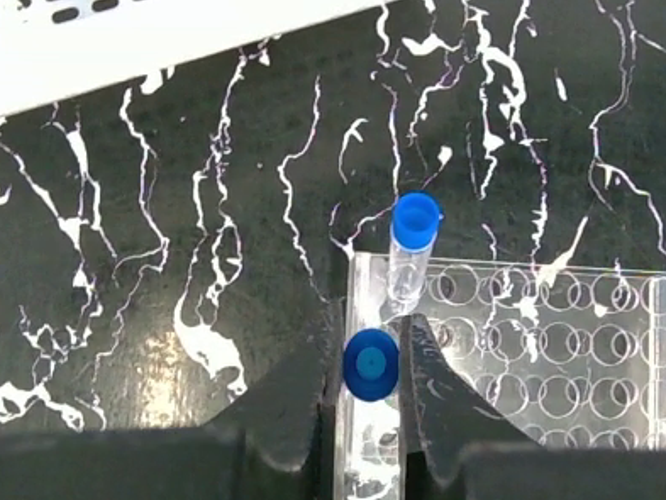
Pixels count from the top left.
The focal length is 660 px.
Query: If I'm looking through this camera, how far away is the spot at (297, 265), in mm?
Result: 264 mm
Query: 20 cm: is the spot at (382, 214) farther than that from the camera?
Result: yes
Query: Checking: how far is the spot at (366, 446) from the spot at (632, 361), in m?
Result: 0.114 m
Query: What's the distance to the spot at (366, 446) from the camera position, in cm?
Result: 25.6 cm
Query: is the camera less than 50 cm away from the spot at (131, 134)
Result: yes
